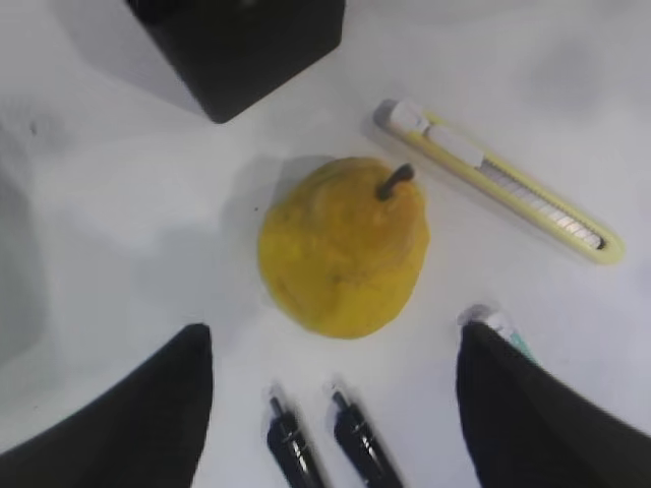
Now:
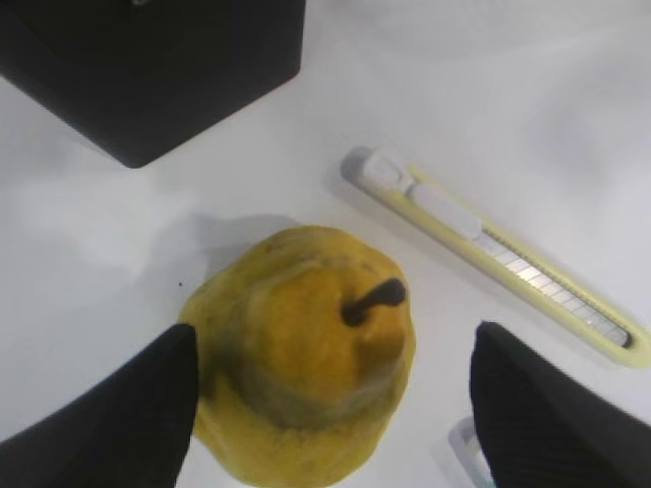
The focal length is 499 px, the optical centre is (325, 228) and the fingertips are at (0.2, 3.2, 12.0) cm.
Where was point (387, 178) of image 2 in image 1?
[409, 122]
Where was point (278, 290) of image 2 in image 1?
[332, 186]
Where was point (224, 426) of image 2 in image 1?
[297, 281]
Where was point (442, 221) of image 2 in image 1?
[452, 154]
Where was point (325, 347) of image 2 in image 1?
[365, 214]
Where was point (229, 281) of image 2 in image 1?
[296, 192]
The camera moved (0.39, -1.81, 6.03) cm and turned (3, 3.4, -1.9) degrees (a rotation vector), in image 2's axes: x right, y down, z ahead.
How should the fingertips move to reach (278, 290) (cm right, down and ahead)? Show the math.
Match in image 1: (332, 186)
Lens distortion: small
With the camera's turn undone = (332, 186) rotated by (-3, -3.4, 1.9) degrees = (303, 212)
Shift in y = 212 − 290 = -78 px
Pixels from centre = 212 − 228 = -16 px
Depth = (focal length × move down − pixels from centre × move ahead) / shift = (499 × (-1.81) − (-16) × 6.03) / (-78) = (-903.19 − (-96.48)) / (-78) = -806.71 / (-78) = 10.3 cm
Right of the camera = (x − centre x) × depth / focal length = (278 − 325) × 10.3 / 499 = -1.0 cm
Down from the camera = (y − centre y) × depth / focal length = (290 − 228) × 10.3 / 499 = 1.3 cm
Offset = (right, down, depth) − fingertips = (-1.0, 1.3, 10.3) − (0.2, 3.2, 12.0) = (-1.2, -1.9, -1.7) cm
Would the fingertips close on that exact spot? no
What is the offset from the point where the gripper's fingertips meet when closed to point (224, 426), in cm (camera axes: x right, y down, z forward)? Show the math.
Match in image 1: (297, 281)
Lens distortion: small
With the camera's turn undone = (297, 281) rotated by (-3, -3.4, 1.9) degrees = (265, 306)
Shift in y = 306 − 426 = -120 px
Pixels from centre = 306 − 228 = 78 px
Depth = (focal length × move down − pixels from centre × move ahead) / shift = (499 × (-1.81) − 78 × 6.03) / (-120) = (-903.19 − 470.34) / (-120) = -1373.53 / (-120) = 11.4 cm
Right of the camera = (x − centre x) × depth / focal length = (224 − 325) × 11.4 / 499 = -2.3 cm
Down from the camera = (y − centre y) × depth / focal length = (426 − 228) × 11.4 / 499 = 4.5 cm
Offset = (right, down, depth) − fingertips = (-2.3, 4.5, 11.4) − (0.2, 3.2, 12.0) = (-2.5, 1.3, -0.6) cm
Would the fingertips close on that exact spot? maybe
